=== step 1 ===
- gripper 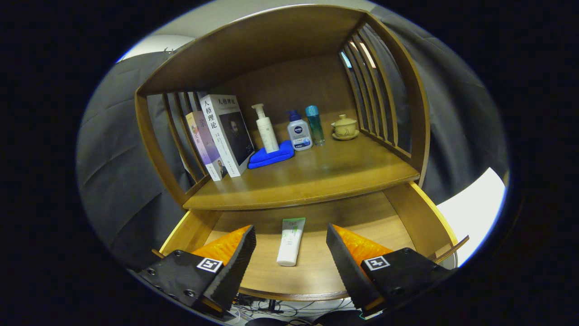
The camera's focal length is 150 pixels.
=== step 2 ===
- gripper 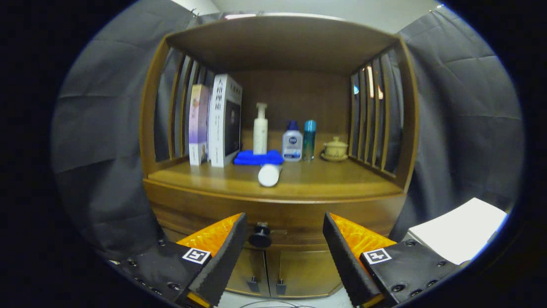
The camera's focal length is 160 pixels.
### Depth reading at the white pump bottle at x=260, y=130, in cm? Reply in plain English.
I'd say 48.5 cm.

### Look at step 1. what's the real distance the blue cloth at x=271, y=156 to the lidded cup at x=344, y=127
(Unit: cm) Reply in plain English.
Around 23.6 cm.

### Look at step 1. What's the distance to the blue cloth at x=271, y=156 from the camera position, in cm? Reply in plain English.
I'd say 40.8 cm.

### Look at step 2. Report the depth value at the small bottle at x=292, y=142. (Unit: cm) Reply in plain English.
I'd estimate 47.6 cm.

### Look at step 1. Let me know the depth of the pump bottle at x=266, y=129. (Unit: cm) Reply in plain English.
That's 43.1 cm.

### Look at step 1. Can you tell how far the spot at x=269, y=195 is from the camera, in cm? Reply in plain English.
I'd estimate 26.8 cm.

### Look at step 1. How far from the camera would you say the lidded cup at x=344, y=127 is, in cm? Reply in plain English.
Roughly 40.4 cm from the viewpoint.

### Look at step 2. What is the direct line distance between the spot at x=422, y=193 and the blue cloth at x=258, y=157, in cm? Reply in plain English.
I get 94.0 cm.

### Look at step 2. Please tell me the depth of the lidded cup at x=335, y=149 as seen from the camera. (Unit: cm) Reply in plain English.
47.8 cm.

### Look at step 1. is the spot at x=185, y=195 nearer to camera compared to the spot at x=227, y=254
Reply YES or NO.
NO

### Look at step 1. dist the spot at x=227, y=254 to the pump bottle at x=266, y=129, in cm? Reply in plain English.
About 40.8 cm apart.

